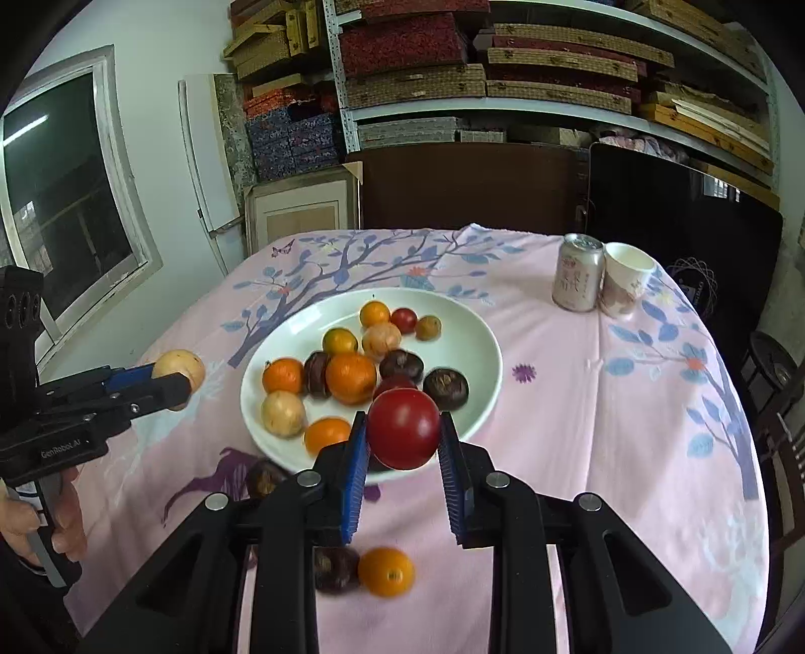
Depth-wise, which is further back, the small red tomato at (403,430) or the white oval plate? Answer: The white oval plate.
The small red tomato at (403,430) — how wide is it in reality? No need to be exact. Answer: Roughly 28 mm.
distance from camera to the drink can? No need to be exact. Answer: Roughly 328 mm.
